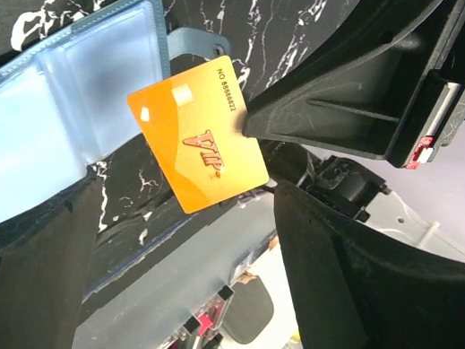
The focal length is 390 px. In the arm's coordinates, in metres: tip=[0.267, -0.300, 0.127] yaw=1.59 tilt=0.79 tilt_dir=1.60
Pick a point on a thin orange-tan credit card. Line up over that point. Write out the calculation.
Thin orange-tan credit card: at (189, 109)
Spot straight below the gripper: (47, 65)
Error right in the image ≈ 0.039 m
Error up in the image ≈ -0.014 m
Image right, in the arm's axes = (cos(yaw), sin(yaw)) = (cos(1.59), sin(1.59)) = (-0.019, 1.000)
Image up, in the arm's axes = (-sin(yaw), cos(yaw)) = (-1.000, -0.019)
Move = error right × image right + error up × image up = 0.039 × (-0.019, 1.000) + (-0.014) × (-1.000, -0.019) = (0.013, 0.039) m
Goal = tip + move = (0.267, -0.300) + (0.013, 0.039) = (0.280, -0.261) m
Distance to move = √(0.013² + 0.039²) = 0.041 m
Lined up already (within 0.02 m)? 0.041 ≥ 0.02, so no
